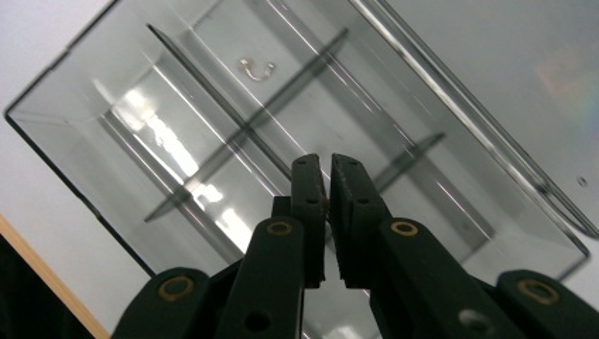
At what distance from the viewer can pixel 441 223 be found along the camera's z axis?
0.498 feet

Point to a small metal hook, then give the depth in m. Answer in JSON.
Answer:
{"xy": [252, 76], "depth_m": 0.151}

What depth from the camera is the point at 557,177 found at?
0.488 ft

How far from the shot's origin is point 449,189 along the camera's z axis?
15.0 centimetres

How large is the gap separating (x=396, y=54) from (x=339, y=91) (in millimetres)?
32

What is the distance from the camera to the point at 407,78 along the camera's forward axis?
0.485 ft

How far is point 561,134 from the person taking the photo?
147 mm

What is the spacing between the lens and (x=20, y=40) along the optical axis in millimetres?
155

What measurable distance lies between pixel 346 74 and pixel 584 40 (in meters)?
0.111

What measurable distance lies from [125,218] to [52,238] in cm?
4.0

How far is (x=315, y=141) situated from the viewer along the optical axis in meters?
0.152

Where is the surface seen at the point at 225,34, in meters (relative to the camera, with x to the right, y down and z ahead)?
(-0.036, -0.066, 0.150)

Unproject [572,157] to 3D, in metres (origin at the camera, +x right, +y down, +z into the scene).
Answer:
(0.133, -0.006, 0.148)

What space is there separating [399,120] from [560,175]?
0.083 m

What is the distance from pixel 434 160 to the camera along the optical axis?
0.150 m
